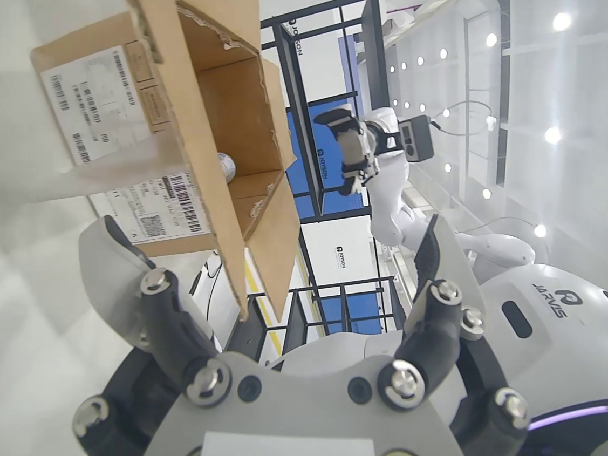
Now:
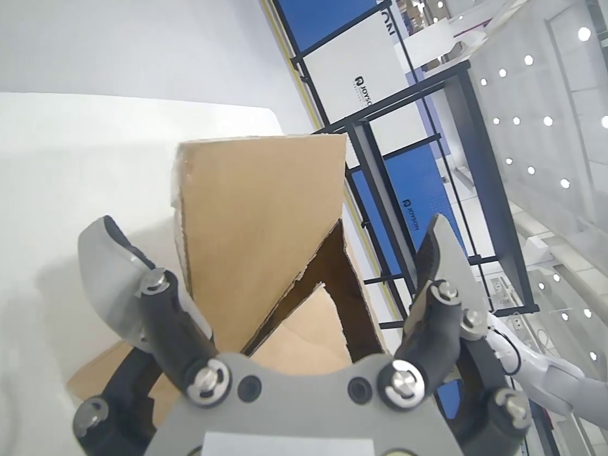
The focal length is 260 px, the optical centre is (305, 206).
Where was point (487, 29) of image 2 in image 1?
[416, 14]
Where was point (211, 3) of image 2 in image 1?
out of view
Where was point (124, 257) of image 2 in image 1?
on the gripper
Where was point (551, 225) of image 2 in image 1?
[431, 201]
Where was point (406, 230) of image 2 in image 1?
[315, 153]
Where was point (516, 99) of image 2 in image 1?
[426, 86]
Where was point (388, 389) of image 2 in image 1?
on the gripper
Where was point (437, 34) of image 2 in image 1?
hidden
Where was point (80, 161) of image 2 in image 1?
out of view
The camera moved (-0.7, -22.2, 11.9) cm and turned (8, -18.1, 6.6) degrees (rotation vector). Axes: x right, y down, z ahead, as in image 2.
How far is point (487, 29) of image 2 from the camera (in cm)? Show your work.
Same point in image 1: (416, 14)
Lens distortion: too large to triangulate
Depth by eye ≈ 411.9 cm
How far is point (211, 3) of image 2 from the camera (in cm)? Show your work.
Same point in image 1: out of view, so can't triangulate
Depth by eye ≈ 182.0 cm
